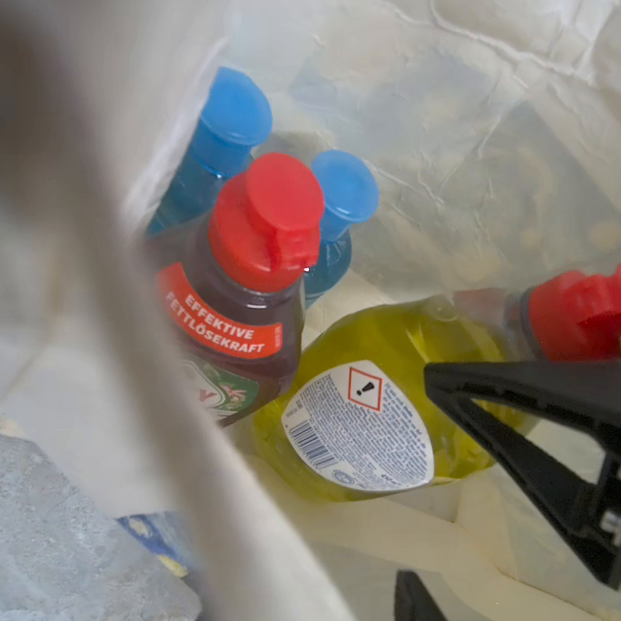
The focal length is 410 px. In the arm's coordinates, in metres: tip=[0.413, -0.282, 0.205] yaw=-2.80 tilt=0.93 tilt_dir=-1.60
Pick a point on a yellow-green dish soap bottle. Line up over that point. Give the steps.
Yellow-green dish soap bottle: pixel (379, 360)
Where the gripper would land: (188, 548)
Offset right in the image ~ 0.043 m
Offset up in the image ~ 0.072 m
Image right, in the arm's axes = (cos(yaw), sin(yaw)) = (cos(-2.80), sin(-2.80)) = (-0.942, -0.335)
Image up, in the arm's axes = (-sin(yaw), cos(yaw)) = (0.335, -0.942)
Move = offset right * image right + offset up * image up = 0.043 * (-0.942, -0.335) + 0.072 * (0.335, -0.942) = (-0.016, -0.082) m
Target = tip + move = (0.413, -0.282) + (-0.016, -0.082) = (0.397, -0.364) m
Length of the move = sqrt((-0.016)**2 + (-0.082)**2) = 0.084 m
Already lined up (within 0.02 m)? 0.084 >= 0.02, so no
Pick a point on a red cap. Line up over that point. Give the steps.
Red cap: pixel (268, 223)
Where the gripper would land: (188, 548)
Offset right in the image ~ -0.023 m, after correcting for the viewing angle (in raw pixels, the point is right of the landing spot)
Offset up in the image ~ 0.077 m
Image right, in the arm's axes = (cos(yaw), sin(yaw)) = (cos(-2.80), sin(-2.80)) = (-0.942, -0.335)
Image up, in the arm's axes = (-sin(yaw), cos(yaw)) = (0.335, -0.942)
Move = offset right * image right + offset up * image up = -0.023 * (-0.942, -0.335) + 0.077 * (0.335, -0.942) = (0.047, -0.065) m
Target = tip + move = (0.413, -0.282) + (0.047, -0.065) = (0.460, -0.347) m
Length of the move = sqrt(0.047**2 + (-0.065)**2) = 0.080 m
Already lined up (within 0.02 m)? 0.080 >= 0.02, so no
